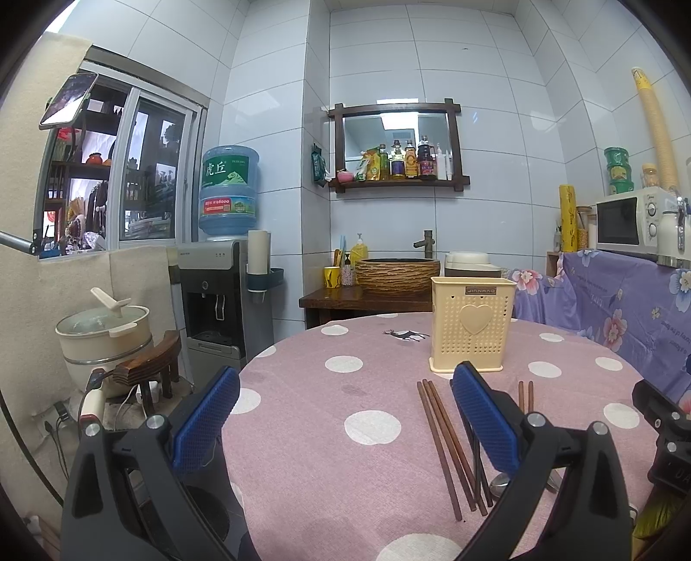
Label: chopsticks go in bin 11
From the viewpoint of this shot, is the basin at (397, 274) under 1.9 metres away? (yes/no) Yes.
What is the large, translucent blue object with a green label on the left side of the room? It is a large water bottle sitting on a water dispenser.
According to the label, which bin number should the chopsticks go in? The chopsticks should go in bin 11.
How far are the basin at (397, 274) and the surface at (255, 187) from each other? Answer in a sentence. The vector from the basin at (397, 274) to the surface at (255, 187) has a length of 0.720 metres.
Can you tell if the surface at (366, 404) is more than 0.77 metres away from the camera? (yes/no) No.
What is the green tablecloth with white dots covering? The dotted tablecloth is pink, not green; it covers the round table.
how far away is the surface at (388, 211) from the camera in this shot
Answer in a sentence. The surface at (388, 211) appears at a camera distance of 1.402 metres.
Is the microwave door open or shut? Shut
